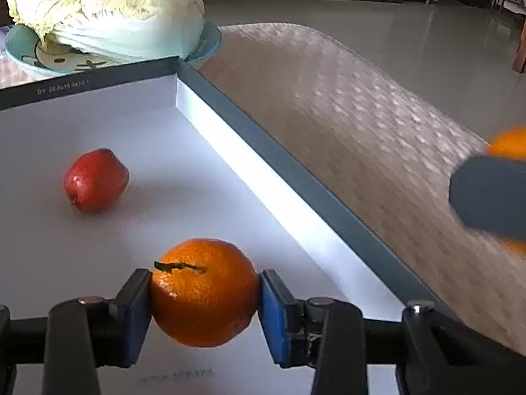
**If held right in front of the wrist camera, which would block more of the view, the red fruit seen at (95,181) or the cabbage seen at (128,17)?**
The cabbage.

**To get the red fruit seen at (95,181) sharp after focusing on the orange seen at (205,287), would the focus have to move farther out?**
Yes.

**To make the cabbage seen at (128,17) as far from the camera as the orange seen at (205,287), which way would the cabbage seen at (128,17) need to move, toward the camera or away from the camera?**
Toward the camera.

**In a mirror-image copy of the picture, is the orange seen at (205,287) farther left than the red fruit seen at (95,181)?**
Yes.

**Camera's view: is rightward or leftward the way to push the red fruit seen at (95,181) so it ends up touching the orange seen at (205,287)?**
Rightward.

